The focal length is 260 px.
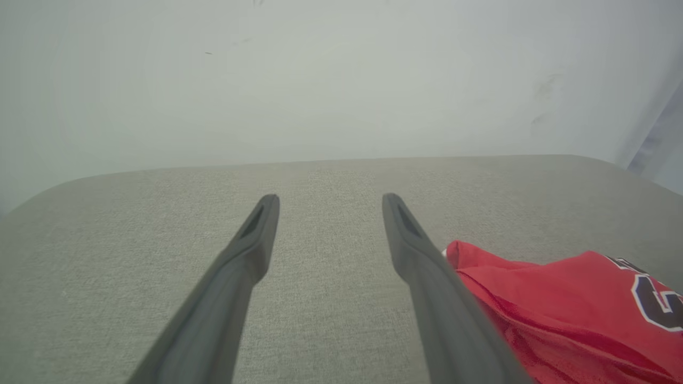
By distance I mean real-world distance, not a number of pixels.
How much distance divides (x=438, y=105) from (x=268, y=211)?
0.662 m

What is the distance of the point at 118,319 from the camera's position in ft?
0.637

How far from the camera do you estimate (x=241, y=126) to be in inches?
23.43

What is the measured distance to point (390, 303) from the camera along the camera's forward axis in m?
0.218

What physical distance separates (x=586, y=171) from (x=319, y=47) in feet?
1.858

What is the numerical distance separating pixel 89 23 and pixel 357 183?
1.878 feet

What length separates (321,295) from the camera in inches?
8.71

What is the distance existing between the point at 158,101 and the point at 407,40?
549 millimetres

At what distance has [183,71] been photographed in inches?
20.46

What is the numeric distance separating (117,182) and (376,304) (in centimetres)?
42.1

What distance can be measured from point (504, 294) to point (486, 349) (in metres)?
0.190

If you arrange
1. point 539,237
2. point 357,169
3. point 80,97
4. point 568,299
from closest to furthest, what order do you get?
point 568,299, point 539,237, point 357,169, point 80,97

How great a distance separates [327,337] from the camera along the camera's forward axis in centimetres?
19.3

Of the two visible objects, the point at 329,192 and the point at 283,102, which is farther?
the point at 283,102

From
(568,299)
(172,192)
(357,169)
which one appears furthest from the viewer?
(357,169)

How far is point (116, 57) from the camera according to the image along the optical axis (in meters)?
0.484

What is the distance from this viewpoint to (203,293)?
0.062 meters

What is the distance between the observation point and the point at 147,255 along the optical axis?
9.82 inches

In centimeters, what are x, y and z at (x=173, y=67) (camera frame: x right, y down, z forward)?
(-33.6, -23.4, 51.2)

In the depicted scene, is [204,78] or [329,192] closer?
[329,192]

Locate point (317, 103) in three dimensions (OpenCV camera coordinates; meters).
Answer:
(-0.055, -0.184, 0.600)

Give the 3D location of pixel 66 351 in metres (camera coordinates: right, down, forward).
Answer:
(-0.198, 0.121, 0.172)
